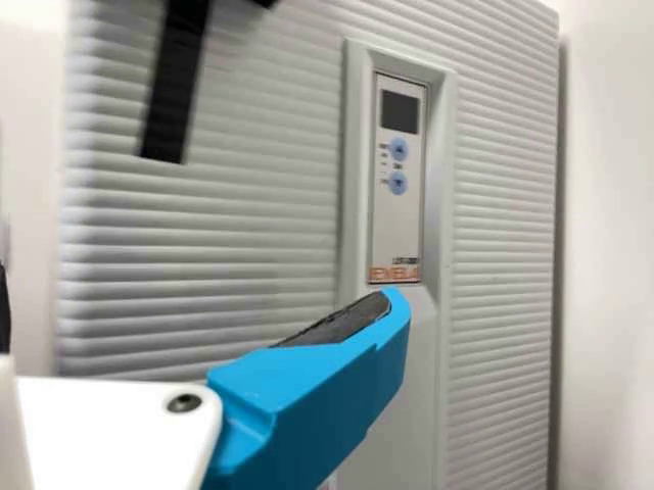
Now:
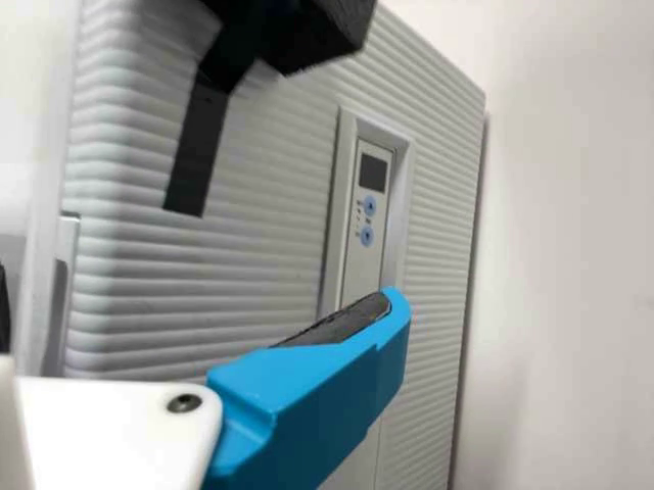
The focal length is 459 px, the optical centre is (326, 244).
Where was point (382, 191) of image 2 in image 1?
[415, 132]
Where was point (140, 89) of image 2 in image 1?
[103, 37]
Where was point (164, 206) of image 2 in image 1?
[140, 154]
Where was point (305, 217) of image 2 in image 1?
[310, 163]
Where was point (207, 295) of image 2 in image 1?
[197, 249]
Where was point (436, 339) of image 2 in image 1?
[513, 310]
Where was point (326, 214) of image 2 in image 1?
[338, 160]
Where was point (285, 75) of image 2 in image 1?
[267, 7]
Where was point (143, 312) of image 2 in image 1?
[125, 266]
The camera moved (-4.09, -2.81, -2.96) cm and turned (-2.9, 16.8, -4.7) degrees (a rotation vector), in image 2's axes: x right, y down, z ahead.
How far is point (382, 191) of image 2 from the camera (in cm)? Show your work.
Same point in image 1: (415, 132)
Lens distortion: small
With the camera's turn undone = (415, 132) rotated by (2.9, -16.8, 4.7) degrees = (289, 111)
Shift in x = 289 − 382 = -93 px
Pixels from centre = 289 − 326 = -37 px
Depth = (focal length × move right − pixels from centre × move ahead) / shift = (459 × (-4.09) − (-37) × (-2.96)) / (-93) = (-1877.31 − 109.52) / (-93) = -1986.83 / (-93) = 21.4 cm
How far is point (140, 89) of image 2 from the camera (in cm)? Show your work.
Same point in image 1: (103, 37)
Lens distortion: small
With the camera's turn undone = (103, 37) rotated by (2.9, -16.8, 4.7) degrees = (-83, -70)
Shift in x = -83 − 140 = -223 px
Pixels from centre = -83 − 326 = -409 px
Depth = (focal length × move right − pixels from centre × move ahead) / shift = (459 × (-4.09) − (-409) × (-2.96)) / (-223) = (-1877.31 − 1210.64) / (-223) = -3087.95 / (-223) = 13.8 cm
